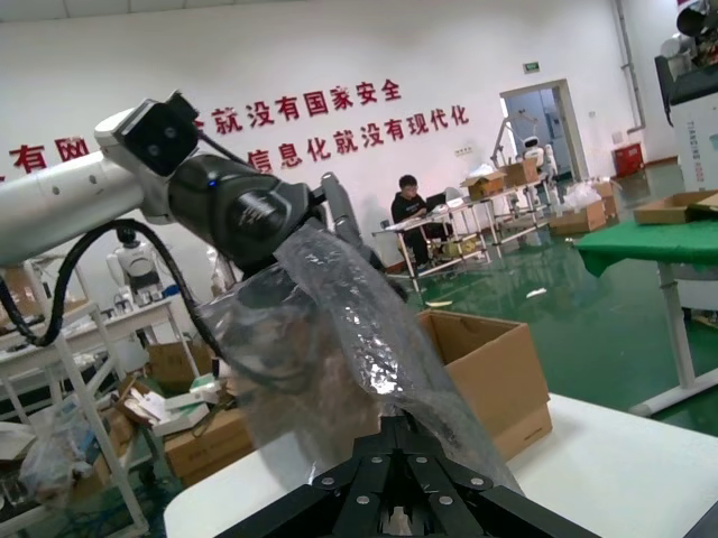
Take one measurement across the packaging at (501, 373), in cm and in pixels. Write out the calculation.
Real span: about 20.9 cm
Edge pixels: (468, 314), (538, 438)
Apparent span = sqrt((538 - 468)^2 + (438 - 314)^2) = 142 px
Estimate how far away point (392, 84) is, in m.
5.458
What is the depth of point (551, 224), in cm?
496.1
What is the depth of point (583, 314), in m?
2.819
